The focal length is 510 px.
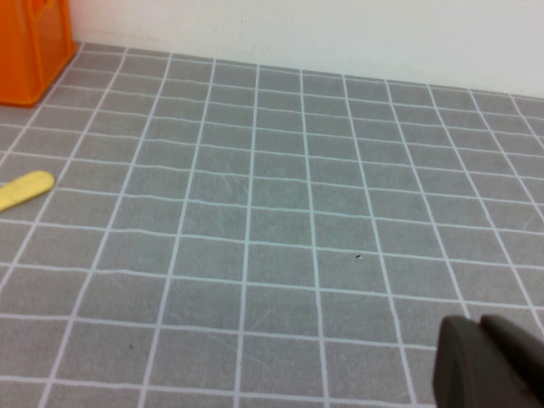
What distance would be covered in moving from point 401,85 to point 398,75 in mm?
16

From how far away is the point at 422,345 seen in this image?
0.344 m

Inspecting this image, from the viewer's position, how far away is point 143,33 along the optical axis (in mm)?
623

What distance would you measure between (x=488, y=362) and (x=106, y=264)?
0.310 m

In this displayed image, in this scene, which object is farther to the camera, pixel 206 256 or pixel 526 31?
pixel 526 31

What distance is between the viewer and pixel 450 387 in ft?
0.339

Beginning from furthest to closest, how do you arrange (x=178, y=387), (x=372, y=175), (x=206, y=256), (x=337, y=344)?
(x=372, y=175)
(x=206, y=256)
(x=337, y=344)
(x=178, y=387)

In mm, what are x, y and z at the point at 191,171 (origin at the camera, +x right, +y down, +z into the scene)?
(-70, -39, 458)

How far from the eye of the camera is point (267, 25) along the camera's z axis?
2.022 feet

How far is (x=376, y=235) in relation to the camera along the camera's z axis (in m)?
0.422

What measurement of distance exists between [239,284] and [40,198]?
174mm

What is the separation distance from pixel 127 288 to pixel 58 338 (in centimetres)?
5.4

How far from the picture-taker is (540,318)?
376 mm

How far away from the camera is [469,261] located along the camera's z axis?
412 mm

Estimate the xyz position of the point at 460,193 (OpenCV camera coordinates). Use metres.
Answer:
(0.177, -0.020, 0.484)

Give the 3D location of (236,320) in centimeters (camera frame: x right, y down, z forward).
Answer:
(-2.2, 6.9, 34.1)

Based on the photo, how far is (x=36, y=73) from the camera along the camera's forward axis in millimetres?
494

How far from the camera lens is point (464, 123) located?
1.943 feet

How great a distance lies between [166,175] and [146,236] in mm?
80

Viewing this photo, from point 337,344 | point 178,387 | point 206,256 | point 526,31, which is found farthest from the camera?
point 526,31

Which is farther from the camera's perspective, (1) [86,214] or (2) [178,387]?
(1) [86,214]

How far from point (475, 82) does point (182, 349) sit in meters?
0.528

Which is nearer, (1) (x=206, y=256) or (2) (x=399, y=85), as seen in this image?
(1) (x=206, y=256)
